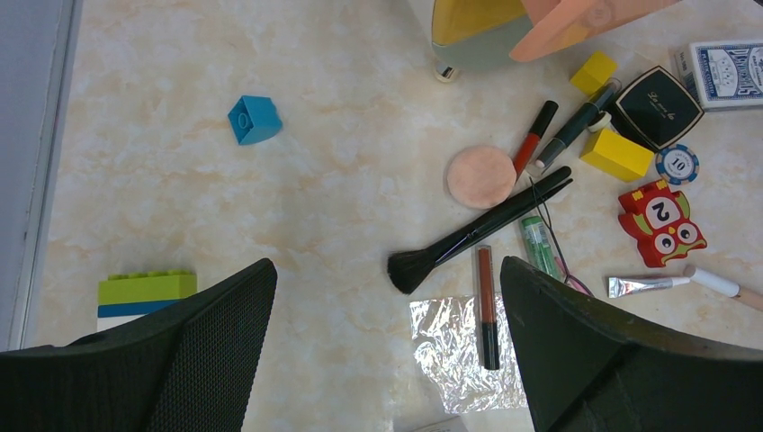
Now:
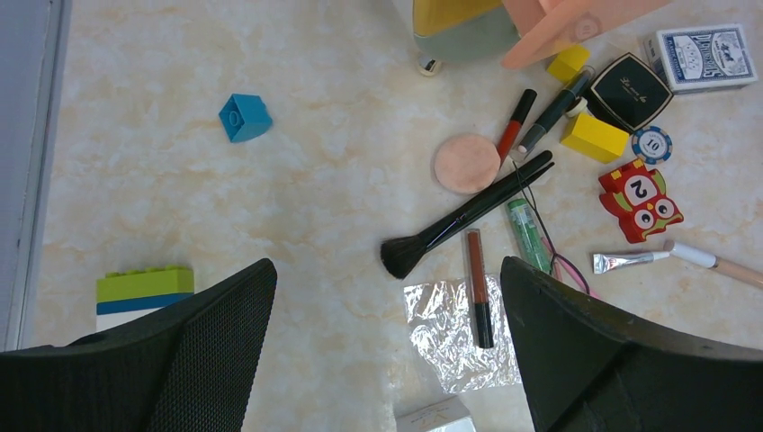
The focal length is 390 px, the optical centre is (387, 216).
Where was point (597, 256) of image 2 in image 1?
[613, 280]
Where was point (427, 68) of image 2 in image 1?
[444, 75]
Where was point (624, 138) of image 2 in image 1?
[649, 156]
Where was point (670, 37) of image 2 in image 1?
[704, 50]
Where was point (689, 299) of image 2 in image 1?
[707, 328]
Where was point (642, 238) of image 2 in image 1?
[662, 264]
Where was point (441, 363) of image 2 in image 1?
[444, 381]
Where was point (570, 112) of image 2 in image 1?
[592, 126]
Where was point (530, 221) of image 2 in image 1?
[544, 241]
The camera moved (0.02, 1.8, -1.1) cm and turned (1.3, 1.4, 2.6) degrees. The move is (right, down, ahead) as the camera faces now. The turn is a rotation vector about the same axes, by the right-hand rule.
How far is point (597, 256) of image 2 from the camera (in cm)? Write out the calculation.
Match in image 1: (613, 280)
Lens distortion: small
With the camera's turn undone = (613, 280) rotated by (-1.3, -1.4, -2.6) degrees = (604, 278)
Disparity in y = 278 − 256 = 22 px
Pixels from centre = 278 − 216 = 62 px
Depth = (focal length × move down − pixels from centre × move ahead) ÷ disparity = (390 × 1.8 − 62 × (-1.1)) ÷ 22 = (702 − (-68.2)) ÷ 22 = 770.2 ÷ 22 = 35.0 cm
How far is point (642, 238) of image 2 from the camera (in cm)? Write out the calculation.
Match in image 1: (662, 264)
Lens distortion: small
With the camera's turn undone = (662, 264) rotated by (-1.3, -1.4, -2.6) degrees = (651, 260)
Disparity in y = 260 − 238 = 22 px
Pixels from centre = 260 − 216 = 44 px
Depth = (focal length × move down − pixels from centre × move ahead) ÷ disparity = (390 × 1.8 − 44 × (-1.1)) ÷ 22 = (702 − (-48.4)) ÷ 22 = 750.4 ÷ 22 = 34.1 cm
